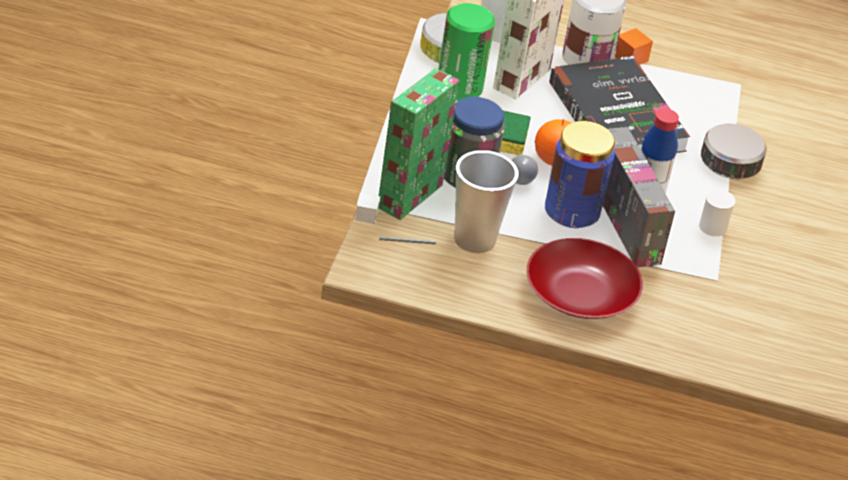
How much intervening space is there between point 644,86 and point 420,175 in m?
0.42

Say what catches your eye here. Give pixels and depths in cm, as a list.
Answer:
- cup (482,199): 246.7 cm

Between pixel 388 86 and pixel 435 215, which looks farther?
pixel 388 86

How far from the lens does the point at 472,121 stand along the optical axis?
256.0 centimetres

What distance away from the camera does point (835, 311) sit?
253.8 centimetres

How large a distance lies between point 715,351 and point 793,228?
279 millimetres

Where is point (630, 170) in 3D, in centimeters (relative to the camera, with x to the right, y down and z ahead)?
(26.0, -8.7, 255.2)

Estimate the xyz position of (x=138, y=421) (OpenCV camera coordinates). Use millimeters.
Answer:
(-447, 284, 3177)

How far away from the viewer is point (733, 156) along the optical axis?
269.1cm

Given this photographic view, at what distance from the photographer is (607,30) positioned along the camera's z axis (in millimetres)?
2805

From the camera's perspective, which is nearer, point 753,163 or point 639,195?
point 639,195

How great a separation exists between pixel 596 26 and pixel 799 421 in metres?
0.67

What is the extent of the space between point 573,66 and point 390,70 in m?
1.17

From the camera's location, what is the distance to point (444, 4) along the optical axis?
13.598 feet

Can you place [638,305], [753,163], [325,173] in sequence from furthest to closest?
1. [325,173]
2. [753,163]
3. [638,305]

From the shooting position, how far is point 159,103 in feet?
12.43

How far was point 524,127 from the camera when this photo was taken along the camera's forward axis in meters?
2.70

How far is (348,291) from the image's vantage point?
2462 mm
